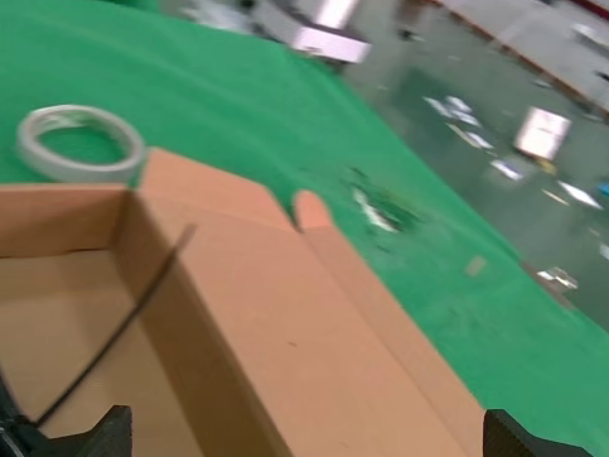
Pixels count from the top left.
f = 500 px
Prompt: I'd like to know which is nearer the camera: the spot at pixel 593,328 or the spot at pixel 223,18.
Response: the spot at pixel 593,328

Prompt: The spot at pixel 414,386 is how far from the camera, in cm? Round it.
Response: about 36 cm

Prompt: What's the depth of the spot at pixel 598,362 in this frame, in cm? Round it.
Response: about 51 cm

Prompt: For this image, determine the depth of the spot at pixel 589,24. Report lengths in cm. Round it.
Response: about 416 cm

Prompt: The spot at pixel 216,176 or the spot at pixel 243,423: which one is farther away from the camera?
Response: the spot at pixel 216,176

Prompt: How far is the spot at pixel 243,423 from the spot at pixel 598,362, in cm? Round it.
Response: about 43 cm

